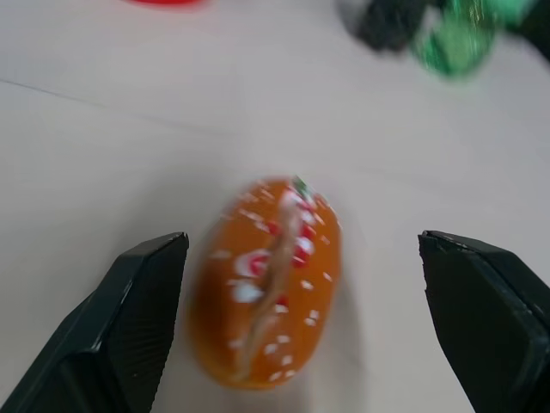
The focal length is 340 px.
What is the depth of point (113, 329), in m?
0.059
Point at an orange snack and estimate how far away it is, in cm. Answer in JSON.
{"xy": [270, 273], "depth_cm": 11.0}
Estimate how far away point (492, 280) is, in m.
0.066
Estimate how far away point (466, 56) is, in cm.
32.1
